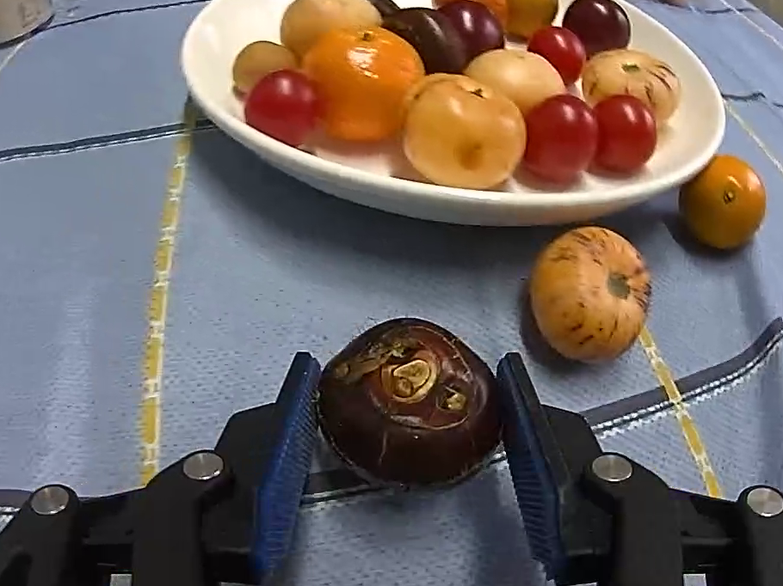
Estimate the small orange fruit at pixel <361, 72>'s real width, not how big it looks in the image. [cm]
4.0 centimeters
